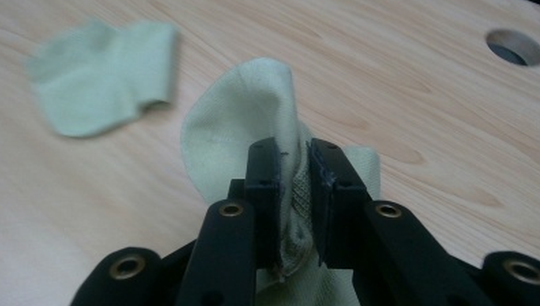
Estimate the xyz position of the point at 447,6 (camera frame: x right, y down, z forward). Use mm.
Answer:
(179, -148, 301)

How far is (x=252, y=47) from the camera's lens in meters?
0.241

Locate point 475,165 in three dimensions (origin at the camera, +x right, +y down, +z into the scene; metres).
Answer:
(0.136, 0.009, 0.199)

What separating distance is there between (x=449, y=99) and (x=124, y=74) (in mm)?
245

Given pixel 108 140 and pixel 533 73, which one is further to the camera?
pixel 533 73

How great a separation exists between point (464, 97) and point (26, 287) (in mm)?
303

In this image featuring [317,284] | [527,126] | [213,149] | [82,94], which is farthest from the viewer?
[527,126]

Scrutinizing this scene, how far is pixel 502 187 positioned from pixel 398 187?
0.228 ft

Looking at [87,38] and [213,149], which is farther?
[87,38]

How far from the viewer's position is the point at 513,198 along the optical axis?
0.189m

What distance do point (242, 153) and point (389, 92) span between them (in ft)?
0.465

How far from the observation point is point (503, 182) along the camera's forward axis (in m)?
0.195

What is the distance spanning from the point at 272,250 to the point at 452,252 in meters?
0.138

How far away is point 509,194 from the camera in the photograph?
7.49 inches

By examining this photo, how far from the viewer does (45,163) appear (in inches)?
6.80

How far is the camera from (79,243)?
0.152m

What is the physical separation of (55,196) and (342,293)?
0.160 metres

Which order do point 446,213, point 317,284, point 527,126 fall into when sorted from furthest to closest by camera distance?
1. point 527,126
2. point 446,213
3. point 317,284

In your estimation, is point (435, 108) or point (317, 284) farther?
point (435, 108)

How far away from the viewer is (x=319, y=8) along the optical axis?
278mm

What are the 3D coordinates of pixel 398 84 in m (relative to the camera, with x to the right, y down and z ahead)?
(0.101, -0.054, 0.234)

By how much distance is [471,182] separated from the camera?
0.192 meters

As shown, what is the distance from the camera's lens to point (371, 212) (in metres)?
0.072
